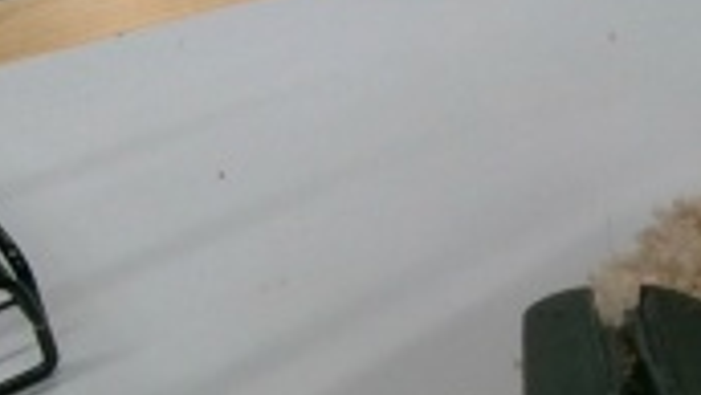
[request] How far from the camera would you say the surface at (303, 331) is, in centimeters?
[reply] 28.9 cm
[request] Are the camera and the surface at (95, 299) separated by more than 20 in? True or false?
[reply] False
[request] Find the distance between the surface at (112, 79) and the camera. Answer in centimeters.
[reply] 40.3 cm
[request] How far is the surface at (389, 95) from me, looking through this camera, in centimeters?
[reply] 39.7 cm
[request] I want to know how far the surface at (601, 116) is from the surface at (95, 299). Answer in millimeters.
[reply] 220 mm
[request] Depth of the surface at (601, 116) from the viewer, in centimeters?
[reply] 38.7 cm
